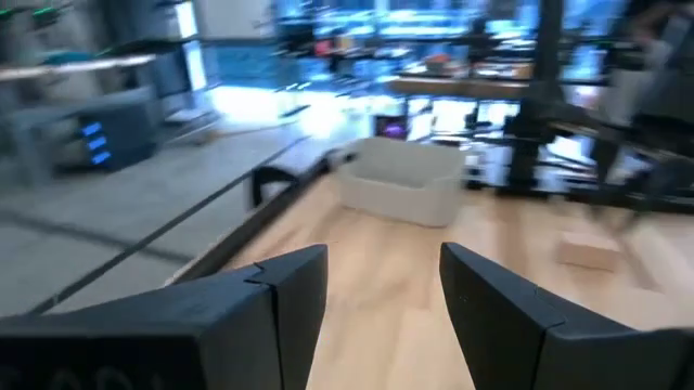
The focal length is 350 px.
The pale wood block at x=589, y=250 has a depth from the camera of 41.6 centimetres.
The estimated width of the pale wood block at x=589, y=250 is 4.1 centimetres.
